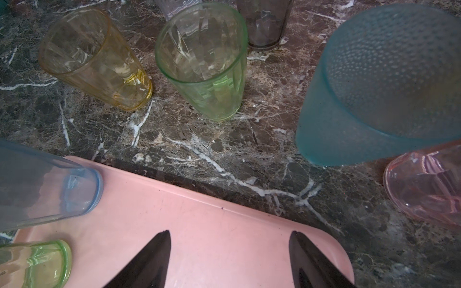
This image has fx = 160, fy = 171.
> Which way, left or right, should you tell someone standing behind the camera and facing the same way to turn so the frosted blue tumbler @ x=50, y=189 is straight ahead?
Left
> Which direction in the picture, left or right, would the frosted blue tumbler @ x=50, y=189 travel if it were pushed directly toward the gripper?
Right
